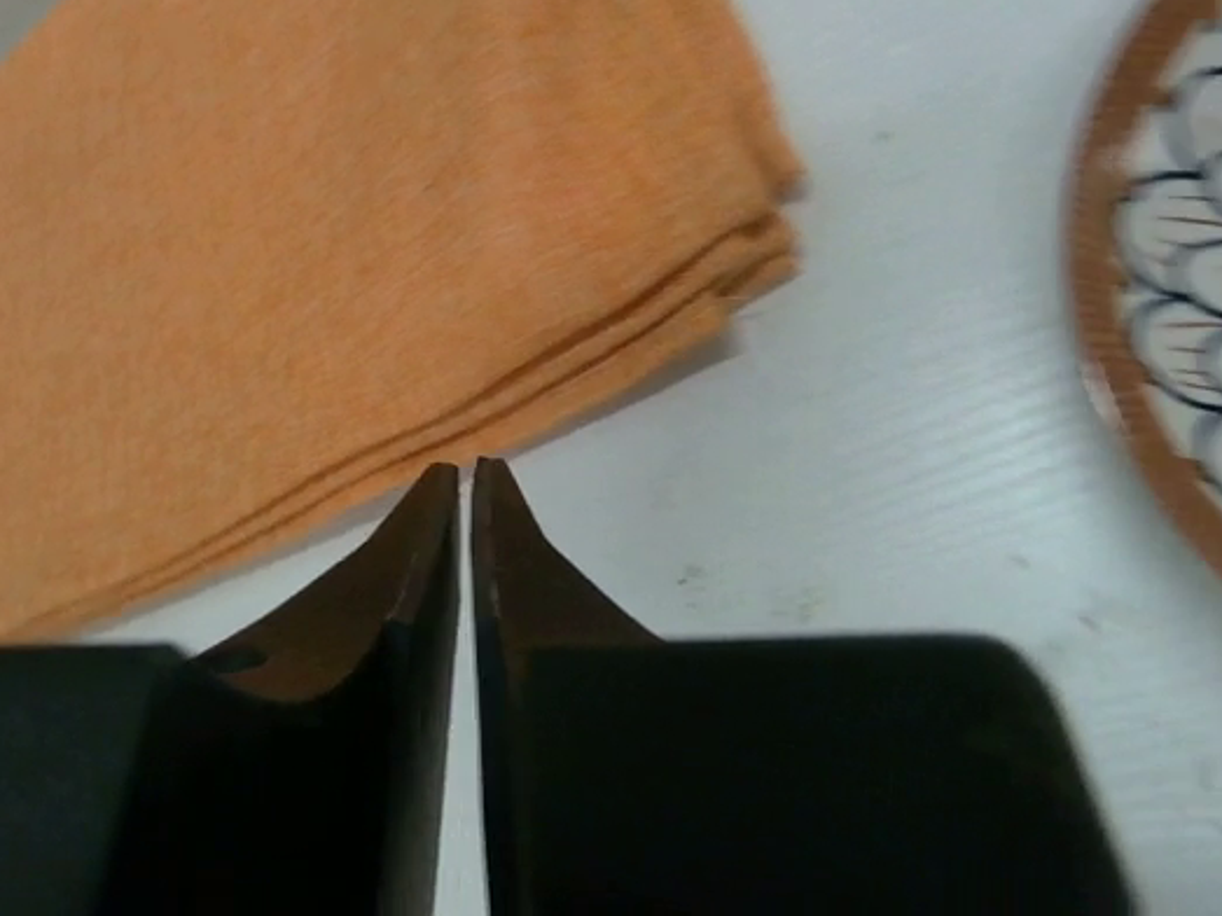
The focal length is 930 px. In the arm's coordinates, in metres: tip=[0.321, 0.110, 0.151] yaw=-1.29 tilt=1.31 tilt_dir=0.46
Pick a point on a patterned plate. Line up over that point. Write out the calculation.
Patterned plate: at (1157, 185)
Where the gripper would land: (749, 579)
Gap right in the picture ≈ 0.109 m
Gap up in the picture ≈ 0.068 m
Picture right, in the arm's axes = (cos(yaw), sin(yaw)) = (cos(-1.29), sin(-1.29)) = (0.277, -0.961)
Picture up, in the arm's axes = (-sin(yaw), cos(yaw)) = (0.961, 0.277)
Move = gap right × picture right + gap up × picture up = 0.109 × (0.277, -0.961) + 0.068 × (0.961, 0.277) = (0.096, -0.086) m
New position = tip + move = (0.321, 0.110) + (0.096, -0.086) = (0.417, 0.024) m
Length of the move = √(0.096² + (-0.086)²) = 0.129 m
Already lined up (within 0.02 m)? 0.129 ≥ 0.02, so no
